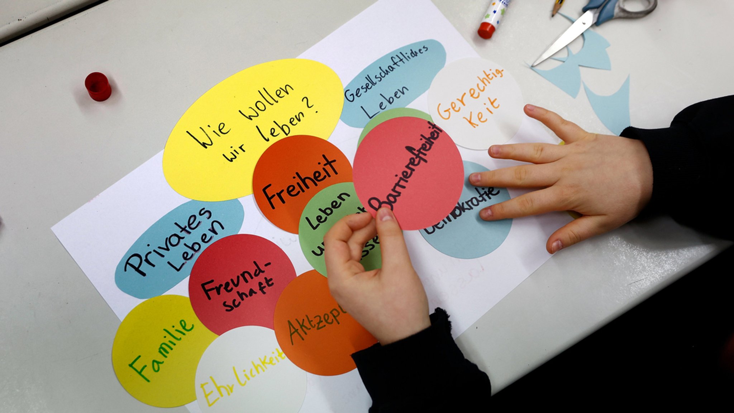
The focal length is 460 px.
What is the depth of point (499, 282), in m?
0.40
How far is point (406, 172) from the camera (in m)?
0.42
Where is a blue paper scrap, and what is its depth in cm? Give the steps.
Pixel: (580, 59)
Opposite edges: (553, 84), (605, 39)
Apparent size = √((605 - 553)² + (84 - 39)²) = 69 px
Physical size ≈ 6.8 cm
Distance = focal length · physical size / apparent size = 460 · 6.8 / 69 = 45.3 cm
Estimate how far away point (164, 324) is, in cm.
38.2
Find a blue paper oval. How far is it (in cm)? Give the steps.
Pixel: (175, 246)
Opposite edges: (117, 287), (236, 199)
Apparent size = √((236 - 117)² + (287 - 199)²) = 148 px
Physical size ≈ 12.7 cm
Distance = focal length · physical size / apparent size = 460 · 12.7 / 148 = 39.5 cm
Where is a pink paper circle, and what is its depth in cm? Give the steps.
Pixel: (409, 171)
Opposite edges: (365, 137), (453, 207)
Apparent size = √((453 - 365)² + (207 - 137)²) = 112 px
Physical size ≈ 10.2 cm
Distance = focal length · physical size / apparent size = 460 · 10.2 / 112 = 41.9 cm
